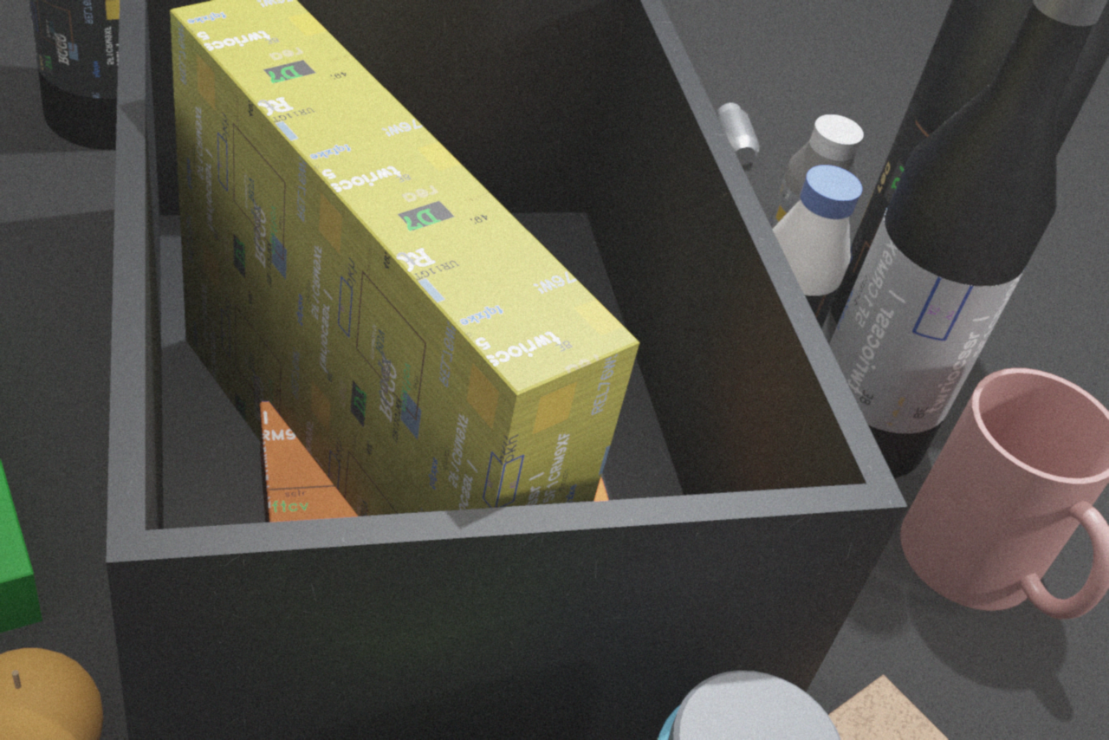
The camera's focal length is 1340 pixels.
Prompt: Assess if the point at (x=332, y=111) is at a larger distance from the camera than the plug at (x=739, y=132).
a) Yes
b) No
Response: b

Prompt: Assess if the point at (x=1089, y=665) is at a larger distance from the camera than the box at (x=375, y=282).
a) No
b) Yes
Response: b

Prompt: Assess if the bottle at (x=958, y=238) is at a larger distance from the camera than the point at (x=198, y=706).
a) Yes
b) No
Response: a

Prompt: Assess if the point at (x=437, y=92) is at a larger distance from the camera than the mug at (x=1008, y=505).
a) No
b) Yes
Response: b

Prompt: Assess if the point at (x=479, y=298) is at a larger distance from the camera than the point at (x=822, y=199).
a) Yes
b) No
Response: b

